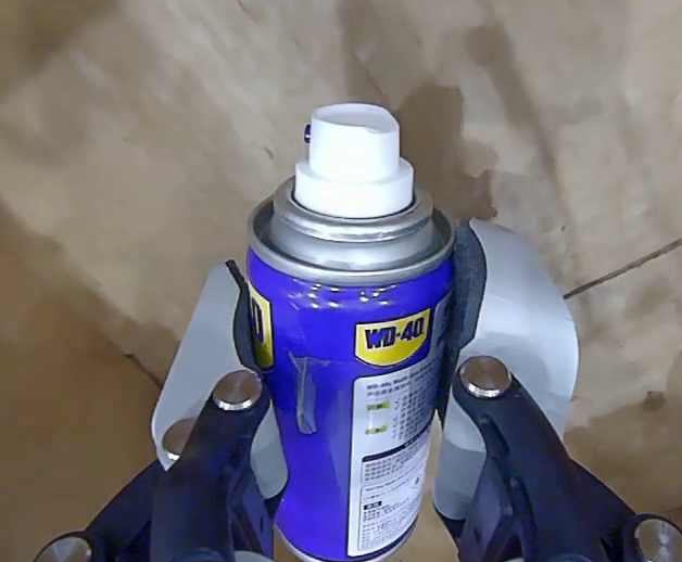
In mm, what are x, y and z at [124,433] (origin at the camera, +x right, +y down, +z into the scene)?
(-72, 50, 184)

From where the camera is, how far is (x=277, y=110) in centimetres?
14.6

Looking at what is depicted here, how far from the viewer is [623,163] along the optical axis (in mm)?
137

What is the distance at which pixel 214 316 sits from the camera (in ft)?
0.331

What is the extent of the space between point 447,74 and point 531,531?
0.110 meters

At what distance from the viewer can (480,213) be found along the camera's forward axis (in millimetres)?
152

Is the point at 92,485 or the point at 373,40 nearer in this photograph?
the point at 373,40

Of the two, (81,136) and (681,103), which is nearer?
(681,103)

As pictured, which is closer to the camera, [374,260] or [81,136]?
[374,260]

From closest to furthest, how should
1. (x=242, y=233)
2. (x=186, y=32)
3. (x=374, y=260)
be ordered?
(x=374, y=260), (x=186, y=32), (x=242, y=233)

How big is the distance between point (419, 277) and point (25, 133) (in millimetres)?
134

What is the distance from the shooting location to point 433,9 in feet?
0.416

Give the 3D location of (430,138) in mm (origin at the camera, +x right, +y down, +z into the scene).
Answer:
(23, -39, 143)

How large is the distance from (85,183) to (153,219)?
0.022 m

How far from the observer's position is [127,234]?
0.570 ft

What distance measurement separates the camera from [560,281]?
160 millimetres

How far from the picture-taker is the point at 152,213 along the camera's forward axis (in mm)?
168

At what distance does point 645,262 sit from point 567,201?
3.3 cm

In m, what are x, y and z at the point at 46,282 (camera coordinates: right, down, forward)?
(-0.099, 0.001, 0.185)

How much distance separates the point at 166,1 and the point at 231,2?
0.66 inches

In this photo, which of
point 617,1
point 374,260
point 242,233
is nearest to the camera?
point 374,260

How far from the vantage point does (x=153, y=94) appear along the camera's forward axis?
0.149 m

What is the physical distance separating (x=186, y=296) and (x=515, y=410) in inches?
5.18
